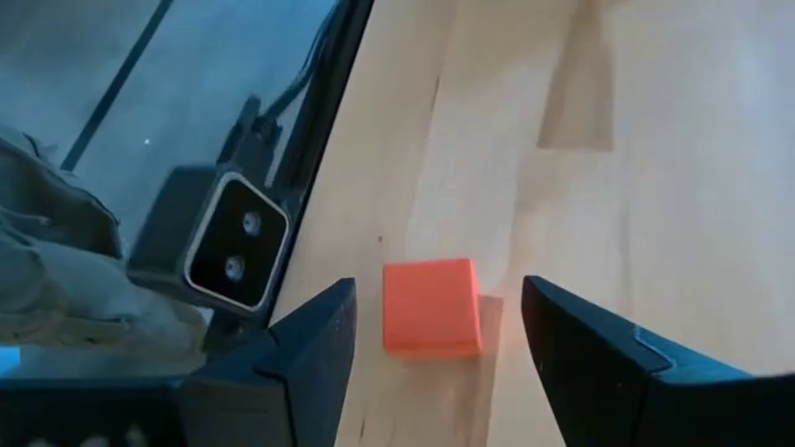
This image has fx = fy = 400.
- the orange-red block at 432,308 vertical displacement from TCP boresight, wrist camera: 15 mm down.
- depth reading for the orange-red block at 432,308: 129 mm.
